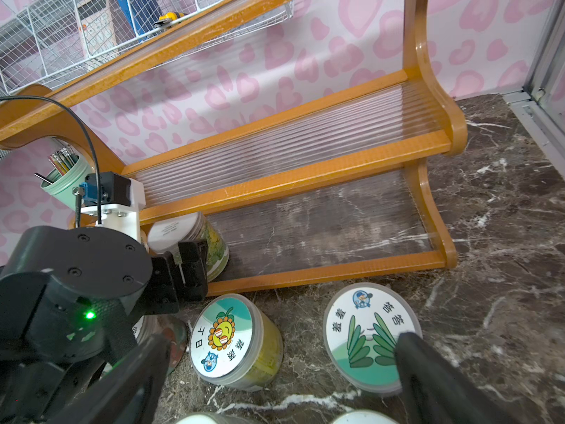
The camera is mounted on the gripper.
Input: Estimate, in the real 3D scene, the distance from the spot at (132,379) to the spot at (480,262). A rough figure will do.
Output: 15 in
Input: Any idea how far the spot at (177,352) is from the spot at (254,189)? A rough figure will do.
Output: 10 in
Input: What's the distance to the spot at (254,189) from the camera position? A rough figure will do.
Output: 11 in
Input: Which is closest to the camera between the spot at (202,345) and the spot at (177,352)?
Output: the spot at (202,345)
Input: How much is the distance from the spot at (276,74) to the spot at (202,345)? A rough figure will do.
Output: 20 in
